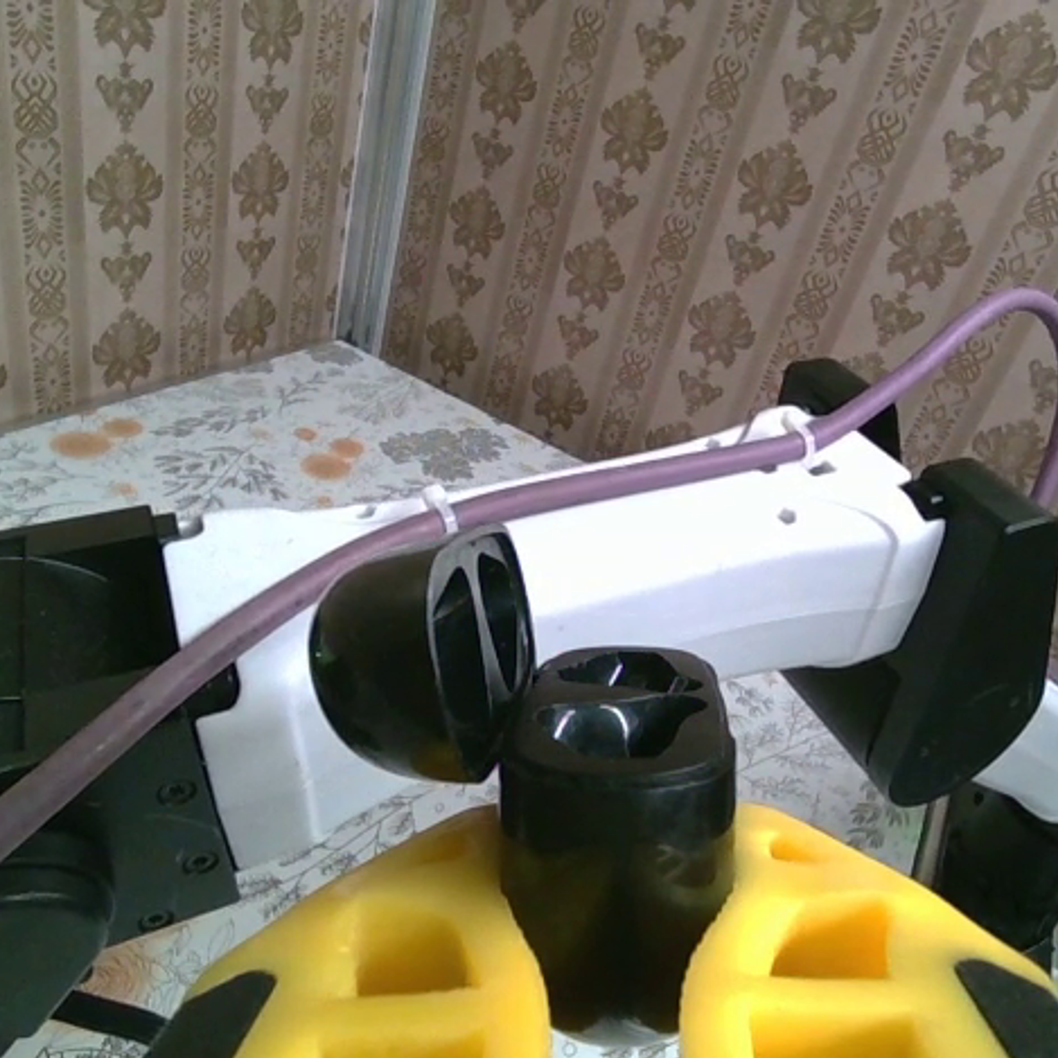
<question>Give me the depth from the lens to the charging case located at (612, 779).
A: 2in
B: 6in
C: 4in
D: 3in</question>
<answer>D: 3in</answer>
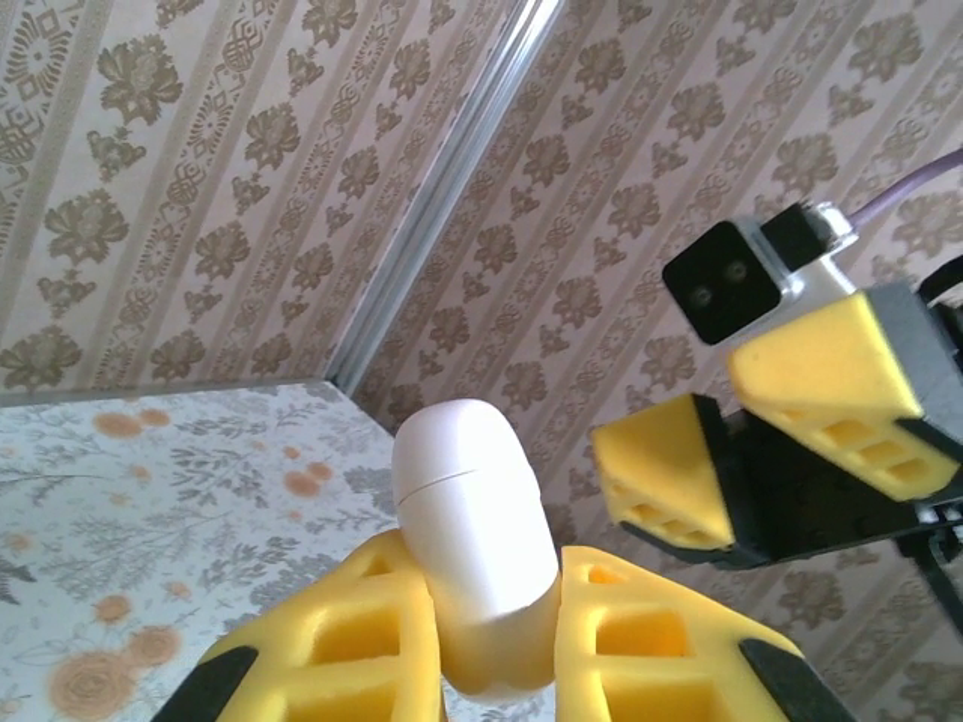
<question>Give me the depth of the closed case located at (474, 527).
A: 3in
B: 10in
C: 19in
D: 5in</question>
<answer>A: 3in</answer>
